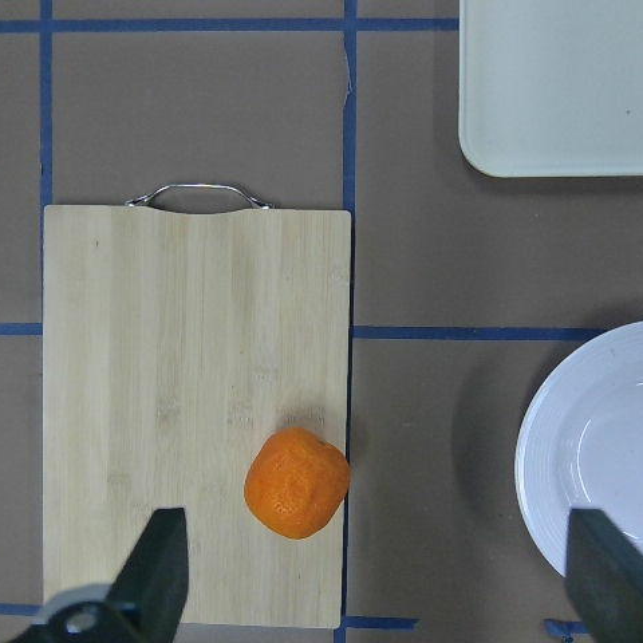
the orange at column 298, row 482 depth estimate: 0.428 m
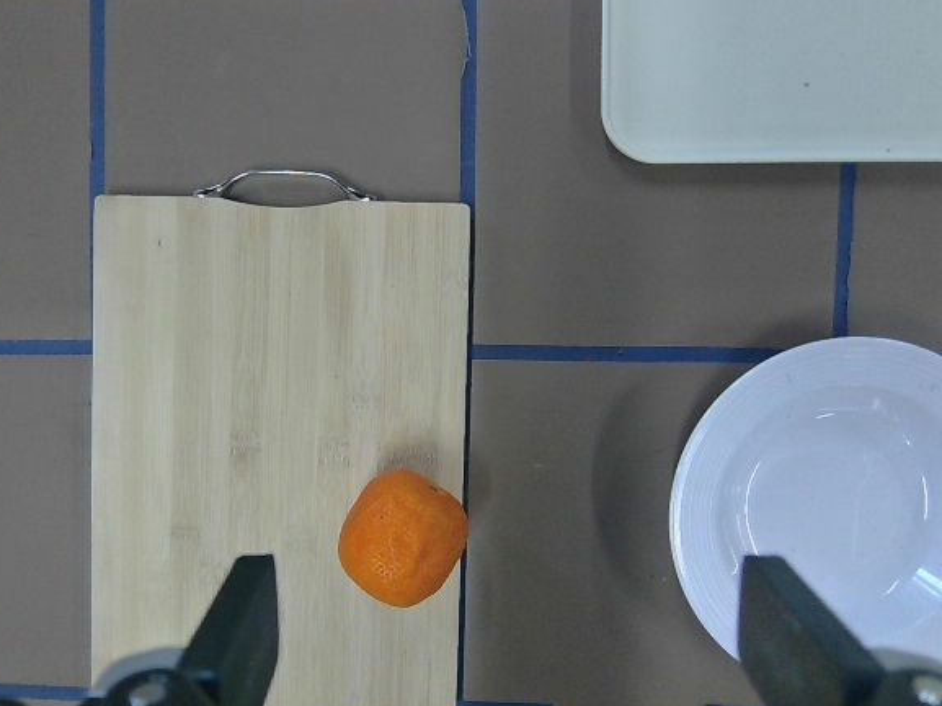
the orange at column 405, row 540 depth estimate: 0.425 m
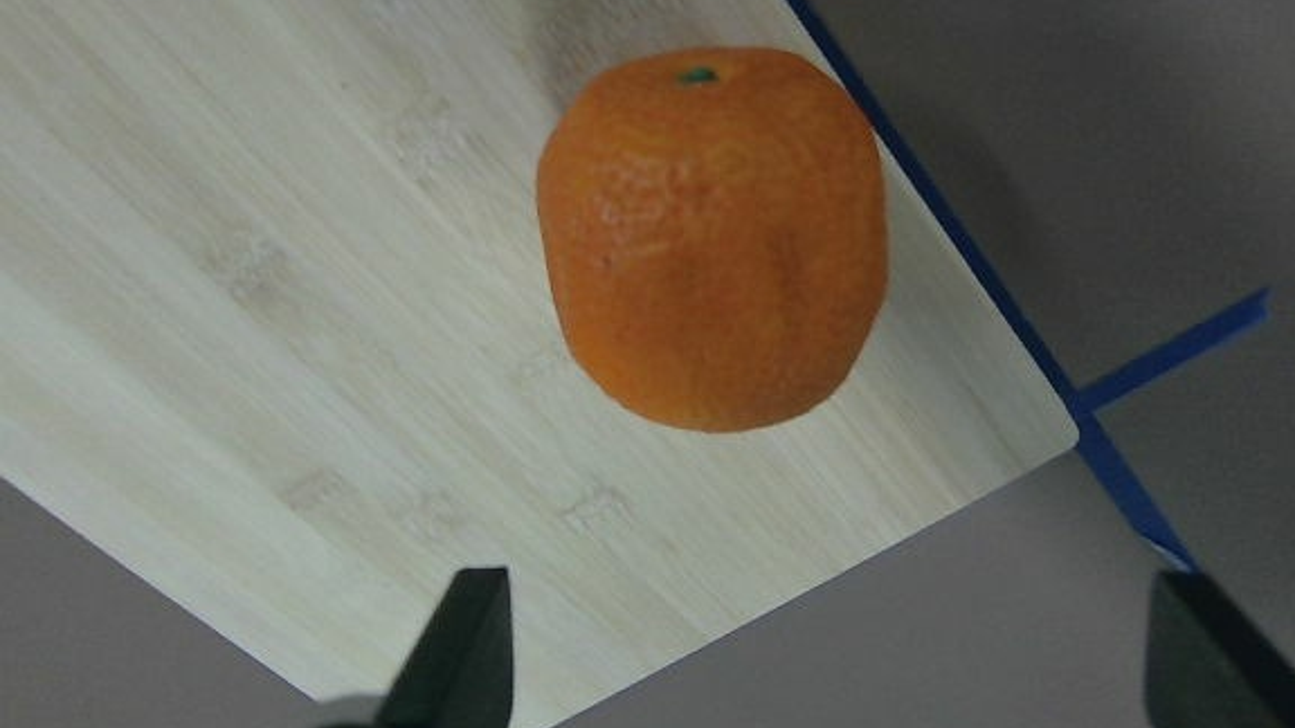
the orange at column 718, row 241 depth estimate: 0.185 m
